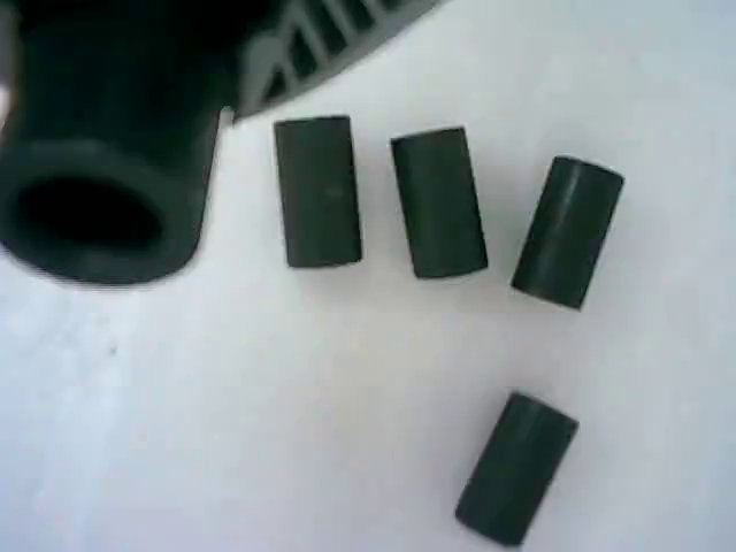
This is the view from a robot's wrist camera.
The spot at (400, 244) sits 11.1 inches from the camera.
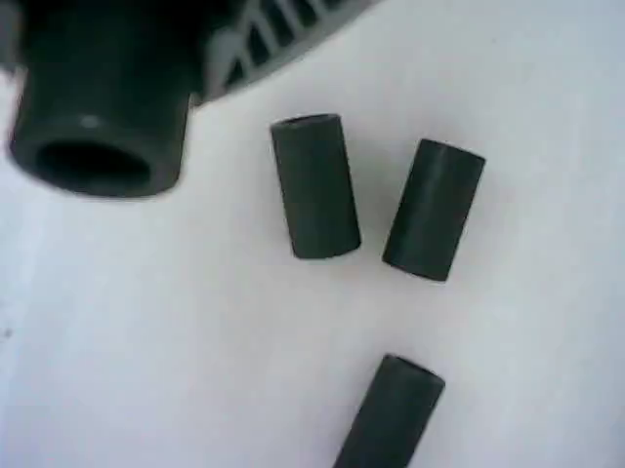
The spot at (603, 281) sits 9.5 inches from the camera.
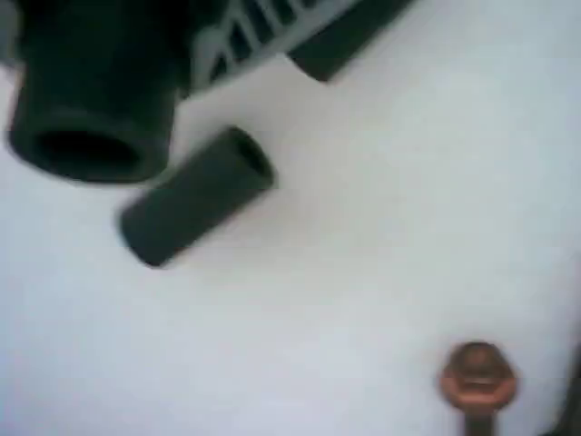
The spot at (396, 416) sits 7.2 inches from the camera.
